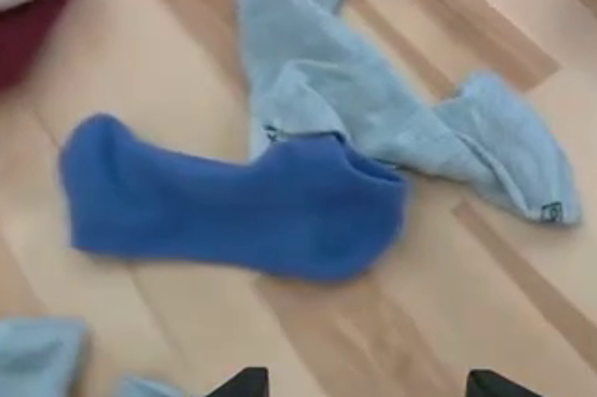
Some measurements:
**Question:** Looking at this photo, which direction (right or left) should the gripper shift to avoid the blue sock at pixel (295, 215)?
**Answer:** right

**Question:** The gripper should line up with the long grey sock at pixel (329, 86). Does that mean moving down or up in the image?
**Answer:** up

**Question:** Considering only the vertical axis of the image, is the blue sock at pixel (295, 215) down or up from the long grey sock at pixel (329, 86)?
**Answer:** down

